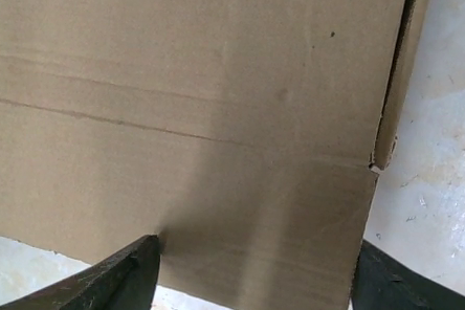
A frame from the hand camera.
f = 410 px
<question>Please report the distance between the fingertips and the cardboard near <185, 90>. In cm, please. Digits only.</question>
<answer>6.0</answer>
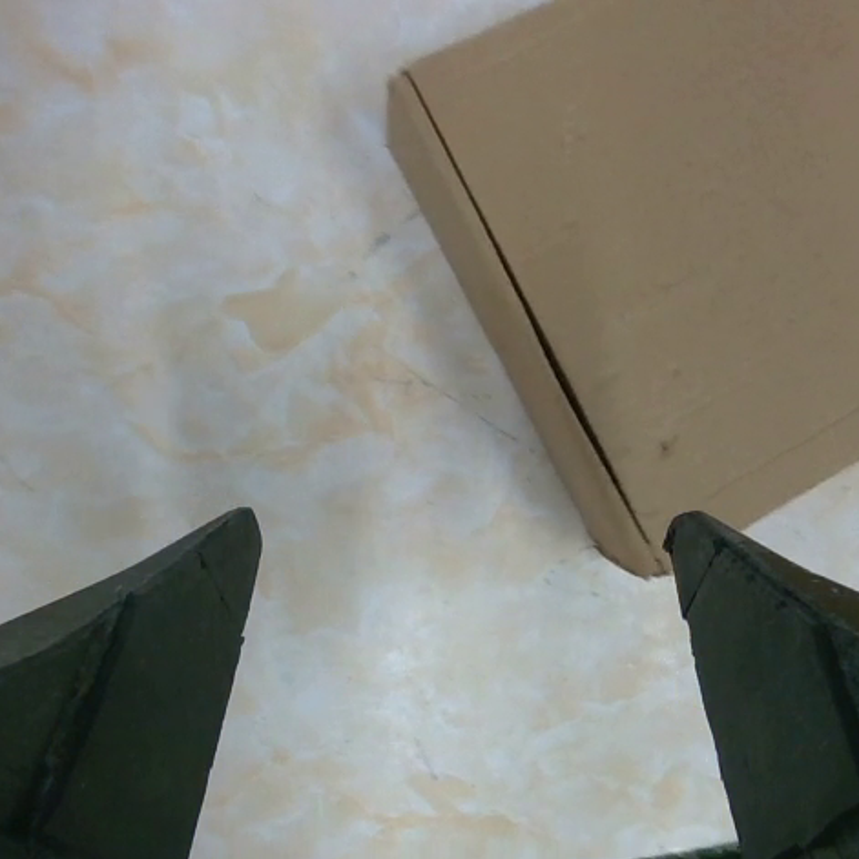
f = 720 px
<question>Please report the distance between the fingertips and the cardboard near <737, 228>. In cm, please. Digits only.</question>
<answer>14.7</answer>
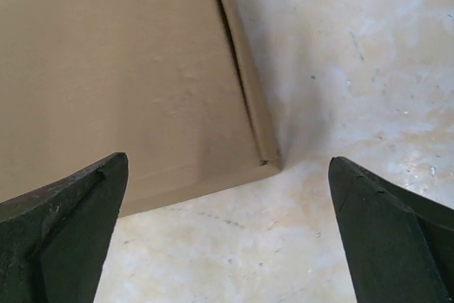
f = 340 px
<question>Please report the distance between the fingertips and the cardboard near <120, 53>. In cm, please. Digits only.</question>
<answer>13.0</answer>
